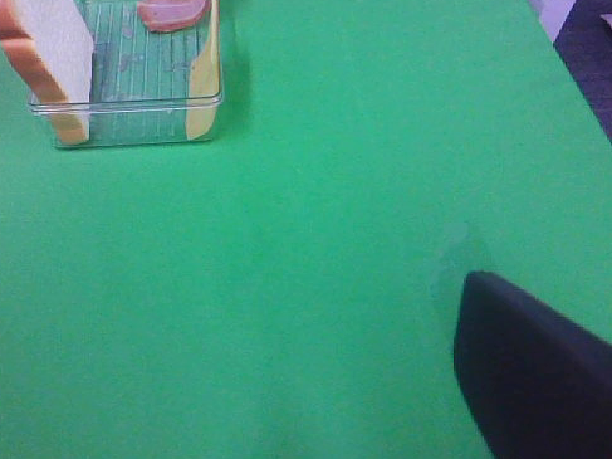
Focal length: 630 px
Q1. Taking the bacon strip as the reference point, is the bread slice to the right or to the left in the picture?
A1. Left

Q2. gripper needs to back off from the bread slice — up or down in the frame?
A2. Down

